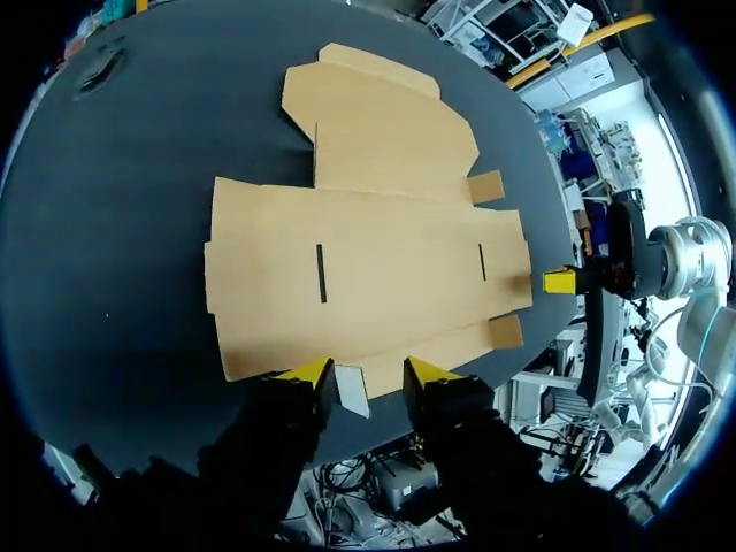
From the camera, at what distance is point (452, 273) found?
0.24 meters

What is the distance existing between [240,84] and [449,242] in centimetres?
27.2

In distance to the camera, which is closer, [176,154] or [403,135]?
[176,154]

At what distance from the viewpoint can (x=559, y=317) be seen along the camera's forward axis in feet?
1.26

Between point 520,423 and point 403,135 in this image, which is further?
point 520,423

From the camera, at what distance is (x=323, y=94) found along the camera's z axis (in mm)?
197

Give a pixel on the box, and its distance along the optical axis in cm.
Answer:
(368, 265), 19.9 cm

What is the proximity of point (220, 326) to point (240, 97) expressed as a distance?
0.20m

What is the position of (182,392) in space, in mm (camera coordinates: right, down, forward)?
(-137, 90, 120)

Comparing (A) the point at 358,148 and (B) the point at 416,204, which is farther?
(B) the point at 416,204

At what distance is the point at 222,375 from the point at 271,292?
7.3 cm

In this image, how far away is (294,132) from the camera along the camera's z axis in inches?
7.22

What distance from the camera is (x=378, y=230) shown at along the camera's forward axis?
207 mm

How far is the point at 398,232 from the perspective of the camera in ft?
0.71

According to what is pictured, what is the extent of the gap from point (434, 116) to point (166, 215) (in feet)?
1.04

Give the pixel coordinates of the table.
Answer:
[116, 230]

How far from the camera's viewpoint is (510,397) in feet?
4.68

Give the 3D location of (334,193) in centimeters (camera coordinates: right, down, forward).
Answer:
(-2.9, -6.2, 19.2)

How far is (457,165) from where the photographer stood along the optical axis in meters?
0.27
